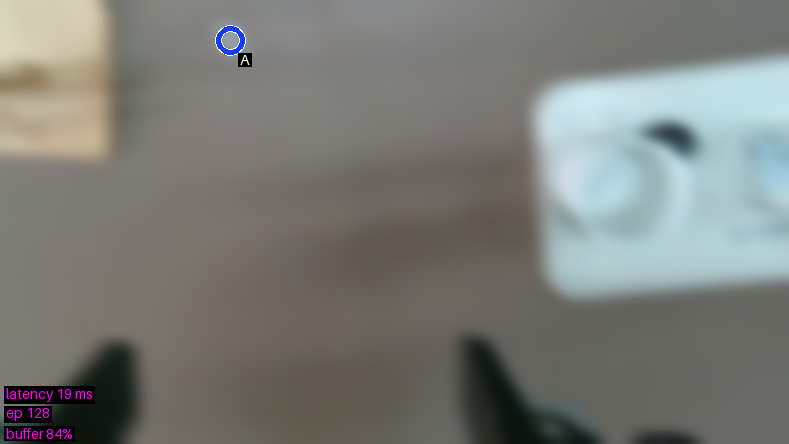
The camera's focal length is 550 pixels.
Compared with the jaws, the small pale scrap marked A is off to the left.
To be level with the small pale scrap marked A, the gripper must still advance 40.0 cm.
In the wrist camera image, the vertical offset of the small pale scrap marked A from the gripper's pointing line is 13.0 cm up.
